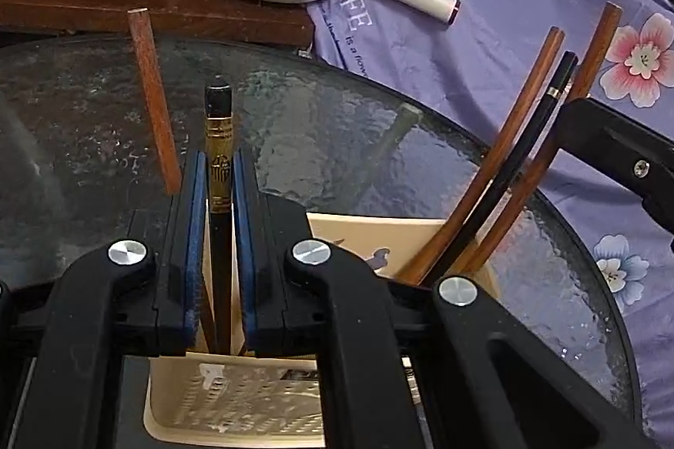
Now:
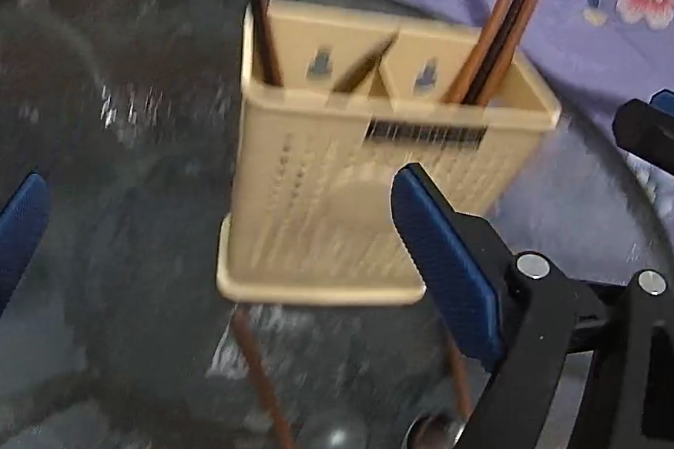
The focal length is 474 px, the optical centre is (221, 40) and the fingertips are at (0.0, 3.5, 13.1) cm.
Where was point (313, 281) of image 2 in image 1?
[236, 435]
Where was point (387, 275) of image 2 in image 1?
[309, 432]
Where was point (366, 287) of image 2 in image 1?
[290, 438]
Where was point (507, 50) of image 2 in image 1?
[484, 230]
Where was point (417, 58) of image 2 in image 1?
[365, 242]
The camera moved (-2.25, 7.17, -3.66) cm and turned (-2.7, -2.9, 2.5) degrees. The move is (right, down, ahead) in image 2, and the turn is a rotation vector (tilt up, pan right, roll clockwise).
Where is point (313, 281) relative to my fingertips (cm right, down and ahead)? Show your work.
Match in image 1: (236, 435)
Lens distortion: too large to triangulate
Depth ≈ 24.0 cm
Right of the camera ≈ 5.2 cm
Down from the camera ≈ 13.7 cm
Offset = (right, down, depth) − fingertips = (5.2, 13.7, 24.0) − (0.0, 3.5, 13.1) = (5.2, 10.2, 10.9) cm
Is that point where the fingertips would close? no
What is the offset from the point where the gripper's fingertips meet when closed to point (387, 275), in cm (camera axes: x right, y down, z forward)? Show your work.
Match in image 1: (309, 432)
Lens distortion: too large to triangulate
Depth ≈ 23.5 cm
Right of the camera ≈ 9.5 cm
Down from the camera ≈ 13.5 cm
Offset = (right, down, depth) − fingertips = (9.5, 13.5, 23.5) − (0.0, 3.5, 13.1) = (9.5, 10.0, 10.4) cm
Is that point where the fingertips would close? no
